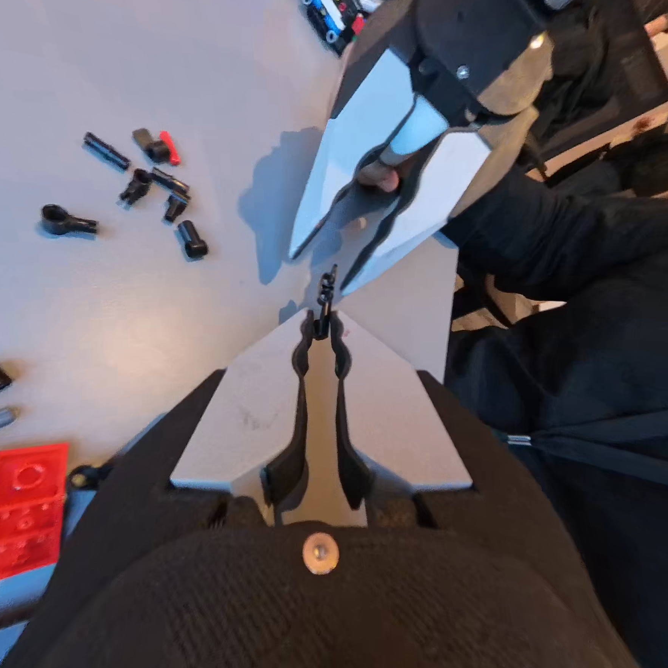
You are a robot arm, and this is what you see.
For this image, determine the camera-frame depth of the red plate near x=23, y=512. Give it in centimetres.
Approximately 8.0 cm
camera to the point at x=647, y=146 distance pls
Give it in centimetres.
Approximately 236.8 cm
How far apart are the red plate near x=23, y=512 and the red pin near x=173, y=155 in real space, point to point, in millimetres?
Approximately 149 mm
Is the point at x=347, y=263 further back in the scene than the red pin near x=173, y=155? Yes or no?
Yes
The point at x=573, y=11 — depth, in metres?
Approximately 0.886 m
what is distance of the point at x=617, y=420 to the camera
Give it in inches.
Approximately 8.9 in
